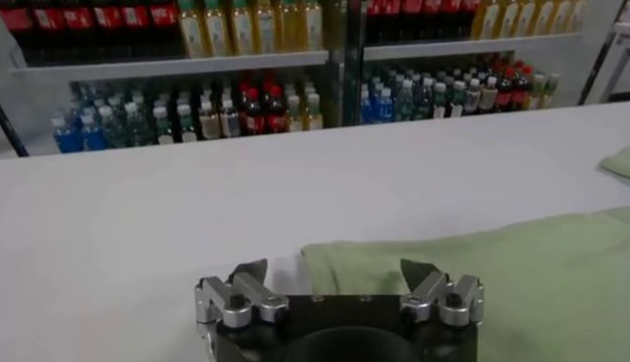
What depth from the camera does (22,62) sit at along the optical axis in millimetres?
833

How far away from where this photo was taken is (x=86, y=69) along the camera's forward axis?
84.7 cm

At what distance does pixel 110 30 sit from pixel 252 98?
39.4 centimetres

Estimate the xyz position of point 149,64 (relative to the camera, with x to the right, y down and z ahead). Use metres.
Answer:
(-0.440, -0.311, 0.869)

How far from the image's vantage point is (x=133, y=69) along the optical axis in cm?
86.7

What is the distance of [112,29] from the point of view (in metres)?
0.84

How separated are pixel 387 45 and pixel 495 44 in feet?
1.24

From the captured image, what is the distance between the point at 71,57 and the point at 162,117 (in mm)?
254

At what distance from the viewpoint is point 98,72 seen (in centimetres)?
85.8

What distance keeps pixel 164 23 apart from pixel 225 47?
160mm

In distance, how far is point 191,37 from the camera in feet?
2.86

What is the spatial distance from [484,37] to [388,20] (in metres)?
0.36

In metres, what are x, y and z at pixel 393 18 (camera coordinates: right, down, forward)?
(0.239, -0.494, 0.991)

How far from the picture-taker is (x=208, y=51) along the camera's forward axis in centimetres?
90.6

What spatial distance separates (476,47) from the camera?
1058mm

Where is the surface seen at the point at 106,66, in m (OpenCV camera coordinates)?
(-0.545, -0.300, 0.854)

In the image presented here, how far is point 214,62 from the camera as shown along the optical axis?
0.90 metres
